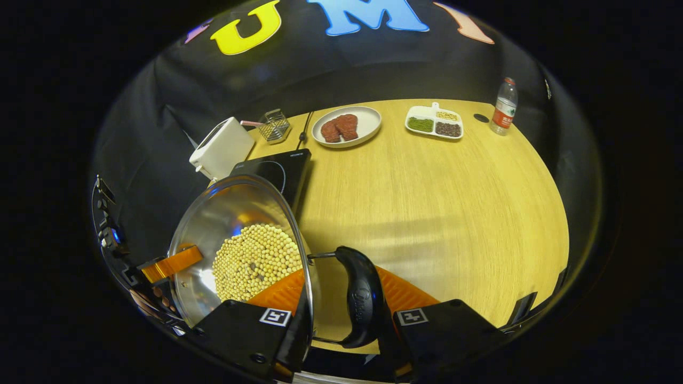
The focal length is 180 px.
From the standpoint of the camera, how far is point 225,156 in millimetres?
448

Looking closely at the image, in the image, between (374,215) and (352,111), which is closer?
(374,215)

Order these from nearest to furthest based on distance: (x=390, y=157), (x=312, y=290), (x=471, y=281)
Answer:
(x=312, y=290) < (x=471, y=281) < (x=390, y=157)

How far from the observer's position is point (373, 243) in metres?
0.273

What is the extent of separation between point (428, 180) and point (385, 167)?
98 millimetres

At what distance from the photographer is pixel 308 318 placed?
6.8 centimetres

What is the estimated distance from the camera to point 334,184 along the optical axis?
0.370 meters

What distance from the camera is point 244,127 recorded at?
692mm

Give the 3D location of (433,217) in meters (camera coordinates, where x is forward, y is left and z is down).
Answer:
(0.264, -0.157, 0.043)

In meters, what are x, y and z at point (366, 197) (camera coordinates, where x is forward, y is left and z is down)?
(0.330, -0.047, 0.002)

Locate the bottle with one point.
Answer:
(503, 106)

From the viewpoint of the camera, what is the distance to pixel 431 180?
0.305 m

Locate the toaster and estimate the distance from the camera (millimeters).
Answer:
(221, 146), 428 millimeters

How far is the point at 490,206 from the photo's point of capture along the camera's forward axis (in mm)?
232

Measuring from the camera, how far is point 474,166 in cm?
28.7

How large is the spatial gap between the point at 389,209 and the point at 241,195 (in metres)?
0.241

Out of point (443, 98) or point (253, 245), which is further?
point (443, 98)

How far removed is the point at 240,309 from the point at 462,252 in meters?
0.294

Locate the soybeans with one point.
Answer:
(256, 261)
